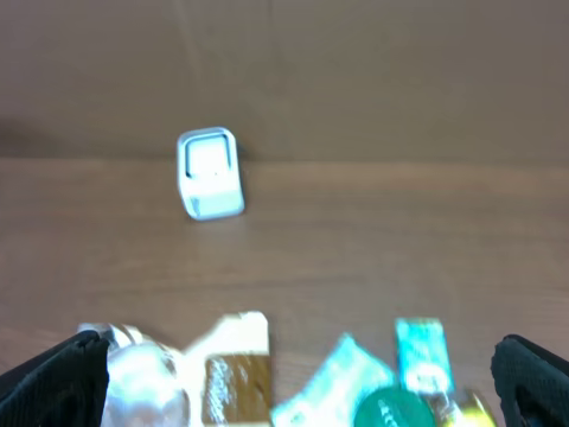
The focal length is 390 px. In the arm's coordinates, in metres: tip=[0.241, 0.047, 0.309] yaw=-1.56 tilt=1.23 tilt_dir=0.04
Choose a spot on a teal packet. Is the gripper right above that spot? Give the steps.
Teal packet: pixel (426, 377)
Where the gripper would land: below the image
Gap right in the image ~ 0.088 m
Gap up in the image ~ 0.112 m
Image right, in the arm's axes = (cos(yaw), sin(yaw)) = (cos(-1.56), sin(-1.56)) = (0.011, -1.000)
Image up, in the arm's axes = (-sin(yaw), cos(yaw)) = (1.000, 0.011)
Move = gap right * image right + gap up * image up = 0.088 * (0.011, -1.000) + 0.112 * (1.000, 0.011) = (0.113, -0.087) m
Goal = tip + move = (0.241, 0.047) + (0.113, -0.087) = (0.354, -0.040) m
Distance to move = sqrt(0.113**2 + (-0.087)**2) = 0.143 m
Lined up (within 0.02 m)? 0.143 >= 0.02, so no
